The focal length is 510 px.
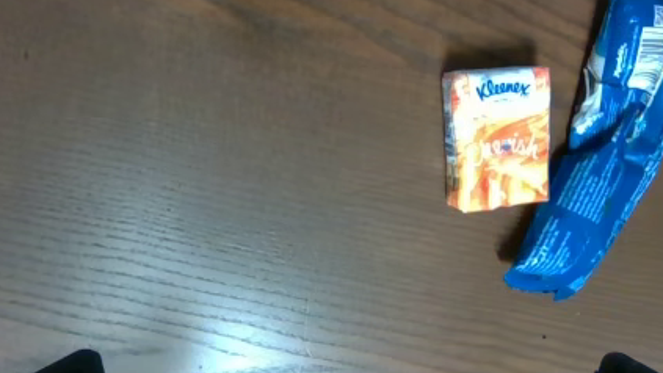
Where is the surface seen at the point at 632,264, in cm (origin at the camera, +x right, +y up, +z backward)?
(20.1, -5.2, -33.0)

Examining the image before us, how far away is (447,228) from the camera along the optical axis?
0.30 meters

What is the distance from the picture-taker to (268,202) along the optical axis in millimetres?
280

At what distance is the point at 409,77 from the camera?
0.28 m

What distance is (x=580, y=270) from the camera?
11.58 inches

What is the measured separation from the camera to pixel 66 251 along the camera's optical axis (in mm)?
266

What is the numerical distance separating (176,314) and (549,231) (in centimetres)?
21.4

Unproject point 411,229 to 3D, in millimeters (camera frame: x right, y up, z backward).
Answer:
(47, -25, -298)

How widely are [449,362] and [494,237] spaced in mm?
86

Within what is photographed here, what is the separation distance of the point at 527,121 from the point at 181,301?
0.21 m

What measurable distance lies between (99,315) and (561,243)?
0.850 feet

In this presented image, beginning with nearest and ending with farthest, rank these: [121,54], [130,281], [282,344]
[121,54]
[130,281]
[282,344]

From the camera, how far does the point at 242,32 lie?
0.854 feet

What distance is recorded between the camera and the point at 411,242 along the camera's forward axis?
299mm

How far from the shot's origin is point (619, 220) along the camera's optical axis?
0.29 meters

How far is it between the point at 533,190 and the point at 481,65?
0.08 metres

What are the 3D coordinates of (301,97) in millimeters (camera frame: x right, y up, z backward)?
(-16, 47, -272)

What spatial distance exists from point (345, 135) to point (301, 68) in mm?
43

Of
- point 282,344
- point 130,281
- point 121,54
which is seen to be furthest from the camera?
point 282,344

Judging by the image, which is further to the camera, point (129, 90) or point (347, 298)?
point (347, 298)

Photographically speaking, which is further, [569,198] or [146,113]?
[569,198]

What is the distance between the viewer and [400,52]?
0.28 meters
